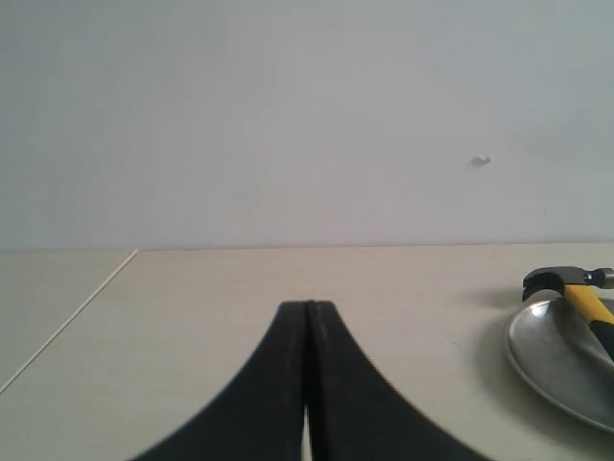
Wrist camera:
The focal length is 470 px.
How far does the plate lie from the point of view of this shot in metres?

~0.439 metres

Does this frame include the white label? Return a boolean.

false

